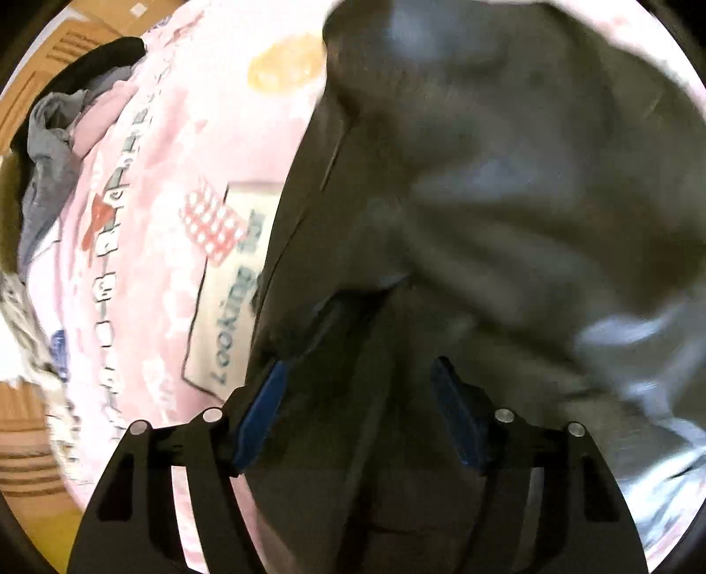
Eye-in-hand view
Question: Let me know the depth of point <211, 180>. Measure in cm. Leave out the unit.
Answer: 19.8

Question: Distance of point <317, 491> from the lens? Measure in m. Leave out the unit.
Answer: 0.130

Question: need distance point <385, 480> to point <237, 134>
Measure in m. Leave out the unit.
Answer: 0.291

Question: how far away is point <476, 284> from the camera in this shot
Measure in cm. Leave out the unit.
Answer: 12.8

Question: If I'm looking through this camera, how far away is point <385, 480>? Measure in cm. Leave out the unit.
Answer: 13.7

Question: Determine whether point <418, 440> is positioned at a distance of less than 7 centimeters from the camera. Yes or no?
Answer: no

